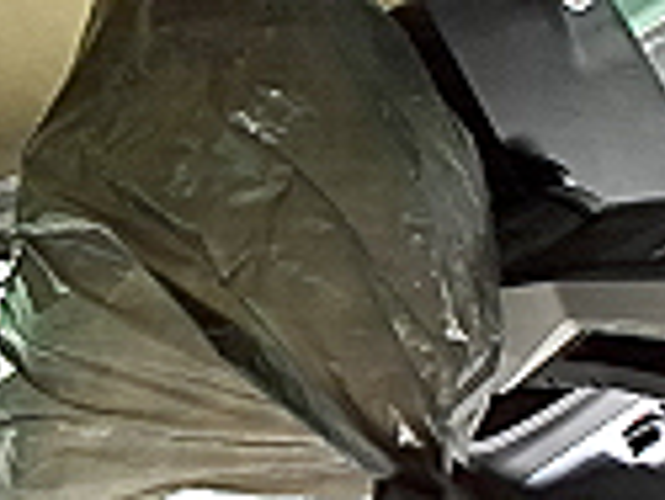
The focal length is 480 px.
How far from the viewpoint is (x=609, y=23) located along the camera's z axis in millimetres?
557

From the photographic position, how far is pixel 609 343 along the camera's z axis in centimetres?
27.0

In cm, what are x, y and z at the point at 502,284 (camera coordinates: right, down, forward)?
(10.3, 2.1, 29.4)

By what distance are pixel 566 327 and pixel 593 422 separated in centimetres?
24.9

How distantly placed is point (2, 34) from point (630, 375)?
0.845 meters

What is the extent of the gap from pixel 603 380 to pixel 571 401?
0.183m

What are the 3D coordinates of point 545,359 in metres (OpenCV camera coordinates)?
(0.126, 0.065, 0.288)

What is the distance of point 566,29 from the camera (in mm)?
542

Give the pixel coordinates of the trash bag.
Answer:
[263, 242]

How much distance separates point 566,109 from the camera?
0.523 metres

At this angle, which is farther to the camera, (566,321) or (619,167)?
(619,167)

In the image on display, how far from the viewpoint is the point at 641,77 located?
1.826 feet

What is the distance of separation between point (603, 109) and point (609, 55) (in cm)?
6.8

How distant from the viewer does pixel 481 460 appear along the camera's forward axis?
409mm

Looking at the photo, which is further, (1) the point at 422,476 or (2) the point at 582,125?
(2) the point at 582,125

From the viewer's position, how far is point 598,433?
45.1 centimetres

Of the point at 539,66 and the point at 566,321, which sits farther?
the point at 539,66

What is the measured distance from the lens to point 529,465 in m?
0.425
